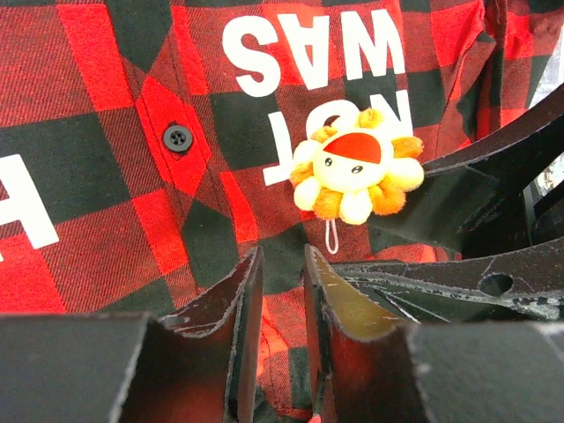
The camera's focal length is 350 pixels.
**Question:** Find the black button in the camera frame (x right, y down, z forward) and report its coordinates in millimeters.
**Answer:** [-48, -33, 151]

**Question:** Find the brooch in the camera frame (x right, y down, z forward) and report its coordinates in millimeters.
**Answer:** [32, -16, 160]

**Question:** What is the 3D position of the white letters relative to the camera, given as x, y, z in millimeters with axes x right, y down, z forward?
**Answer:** [11, -89, 177]

